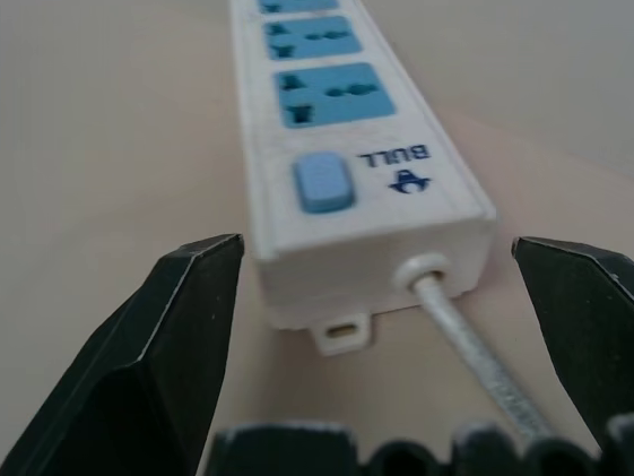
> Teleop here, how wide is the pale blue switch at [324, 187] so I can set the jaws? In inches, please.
0.5 inches
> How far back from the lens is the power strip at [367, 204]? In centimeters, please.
11.3 centimeters
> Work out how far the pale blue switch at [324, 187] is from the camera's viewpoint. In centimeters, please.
11.1 centimeters
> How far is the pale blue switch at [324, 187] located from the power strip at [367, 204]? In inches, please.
0.5 inches
